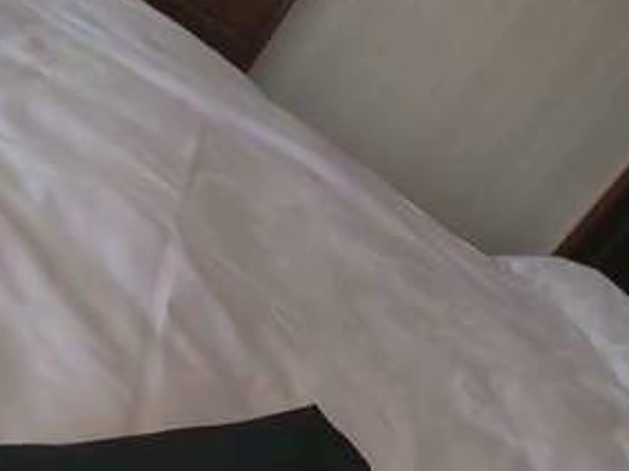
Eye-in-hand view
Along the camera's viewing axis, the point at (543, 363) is 42.0 inches out.
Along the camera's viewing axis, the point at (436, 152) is 139.6 inches out.
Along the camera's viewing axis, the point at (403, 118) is 137.2 inches out.
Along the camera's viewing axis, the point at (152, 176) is 29.4 inches out.
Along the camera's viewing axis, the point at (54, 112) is 30.0 inches out.
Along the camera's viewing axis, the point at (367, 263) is 37.6 inches out.
